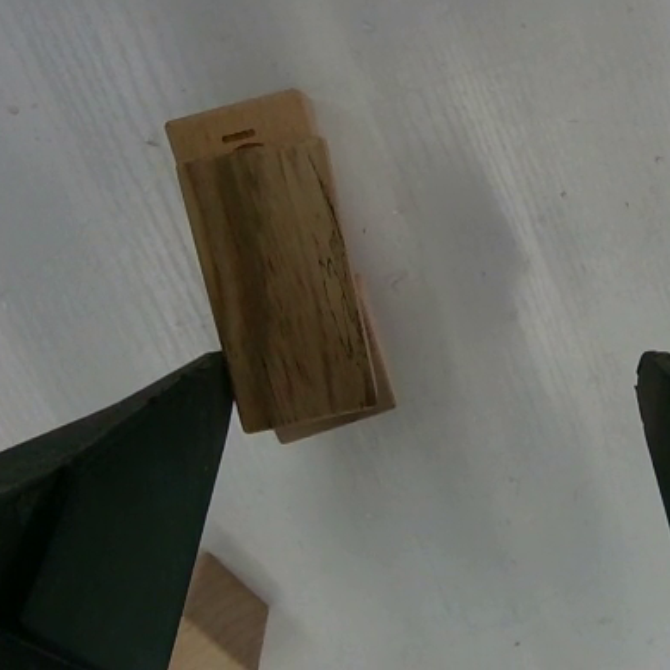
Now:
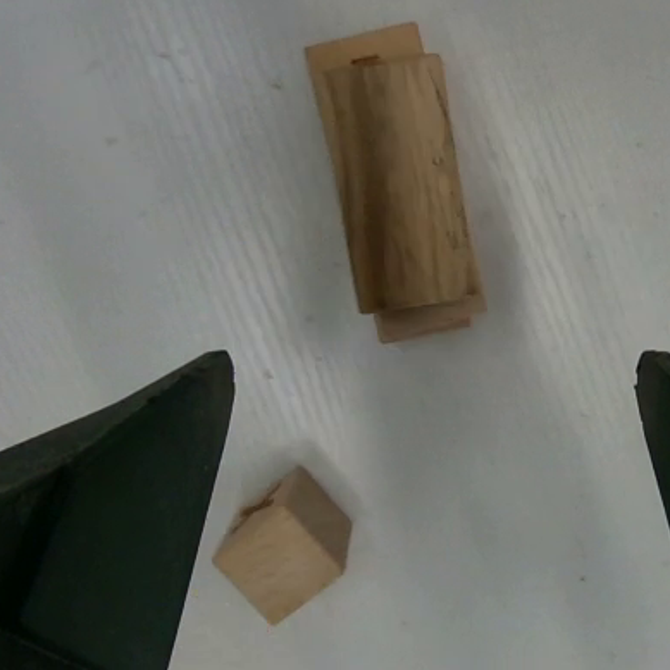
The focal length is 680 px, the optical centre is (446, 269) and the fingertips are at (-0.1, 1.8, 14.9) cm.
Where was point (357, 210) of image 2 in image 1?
[233, 324]
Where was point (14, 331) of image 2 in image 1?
out of view
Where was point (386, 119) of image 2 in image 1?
[261, 214]
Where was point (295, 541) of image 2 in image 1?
[197, 650]
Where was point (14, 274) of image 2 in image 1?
out of view
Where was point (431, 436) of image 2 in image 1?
[349, 513]
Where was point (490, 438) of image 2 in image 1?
[413, 510]
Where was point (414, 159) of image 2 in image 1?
[297, 259]
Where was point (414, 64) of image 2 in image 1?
[291, 149]
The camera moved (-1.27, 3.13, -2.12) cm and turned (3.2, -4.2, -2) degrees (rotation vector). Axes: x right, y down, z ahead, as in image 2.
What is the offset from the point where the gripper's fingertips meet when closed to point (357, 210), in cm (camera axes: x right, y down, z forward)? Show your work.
In image 1: (233, 324)
Lens distortion: small
Corrected for the turn = (233, 324) rotated by (-3.2, 4.2, 2) degrees = (283, 354)
Disparity in y = 354 − 210 = 144 px
Pixels from centre = 354 − 269 = 85 px
Depth = (focal length × move down − pixels from centre × move ahead) ÷ disparity = (680 × 3.13 − 85 × (-2.12)) ÷ 144 = (2128.4 − (-180.2)) ÷ 144 = 2308.6 ÷ 144 = 16.0 cm
Right of the camera = (x − centre x) × depth ÷ focal length = (357 − 446) × 16.0 ÷ 680 = -2.1 cm
Down from the camera = (y − centre y) × depth ÷ focal length = (210 − 269) × 16.0 ÷ 680 = -1.4 cm
Offset = (right, down, depth) − fingertips = (-2.1, -1.4, 16.0) − (-0.1, 1.8, 14.9) = (-2.0, -3.2, 1.1) cm
Between the fingers? no
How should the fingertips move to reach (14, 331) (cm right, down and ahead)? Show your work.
In image 1: out of view, so can't triangulate
Depth ≈ 22.2 cm
Right of the camera ≈ -14.3 cm
Down from the camera ≈ 2.1 cm
Offset = (right, down, depth) − fingertips = (-14.3, 2.1, 22.2) − (-0.1, 1.8, 14.9) = (-14.2, 0.3, 7.3) cm
Between the fingers? no
